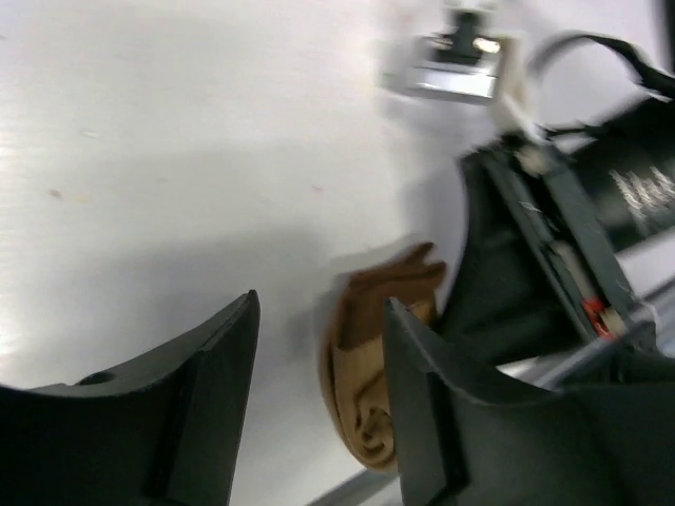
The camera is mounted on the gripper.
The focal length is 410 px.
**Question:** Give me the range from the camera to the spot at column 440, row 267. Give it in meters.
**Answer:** 0.230 meters

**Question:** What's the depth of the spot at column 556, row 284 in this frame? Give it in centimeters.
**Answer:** 17.9 centimeters

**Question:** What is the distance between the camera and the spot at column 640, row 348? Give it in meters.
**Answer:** 0.427 meters

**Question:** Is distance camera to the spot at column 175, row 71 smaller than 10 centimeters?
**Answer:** no

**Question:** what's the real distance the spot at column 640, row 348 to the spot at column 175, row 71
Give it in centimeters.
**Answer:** 49.6 centimeters

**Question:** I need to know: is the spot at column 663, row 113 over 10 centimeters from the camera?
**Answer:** yes

